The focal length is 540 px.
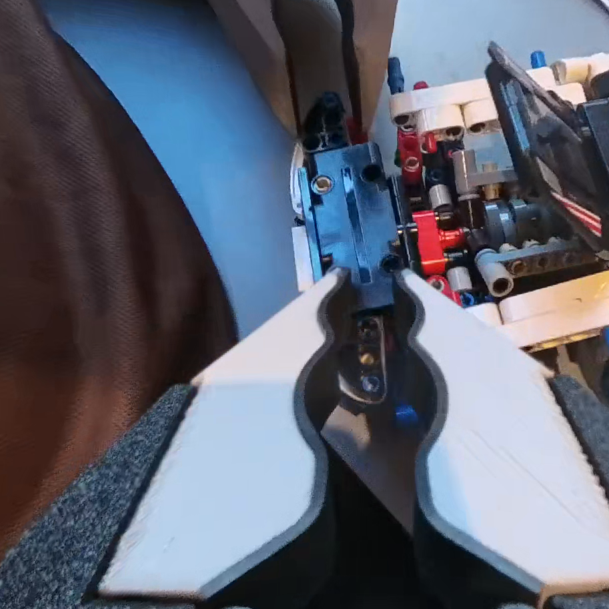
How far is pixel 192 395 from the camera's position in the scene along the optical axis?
0.311 feet

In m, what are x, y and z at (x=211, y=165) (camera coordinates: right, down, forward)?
(-0.037, -0.057, 0.236)

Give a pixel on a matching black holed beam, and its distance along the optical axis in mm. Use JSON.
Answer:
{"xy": [367, 349], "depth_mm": 152}

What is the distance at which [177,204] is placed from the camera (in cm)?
21.5

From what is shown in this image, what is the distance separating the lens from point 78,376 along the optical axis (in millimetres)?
155

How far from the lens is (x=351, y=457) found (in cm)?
17.9

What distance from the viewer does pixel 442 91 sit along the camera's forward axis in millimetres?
179

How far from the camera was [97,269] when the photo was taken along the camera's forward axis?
0.169m

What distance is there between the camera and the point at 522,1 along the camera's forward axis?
0.809ft

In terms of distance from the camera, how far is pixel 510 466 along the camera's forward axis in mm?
74

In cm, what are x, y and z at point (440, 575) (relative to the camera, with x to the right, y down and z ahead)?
(1.9, 3.8, 7.0)
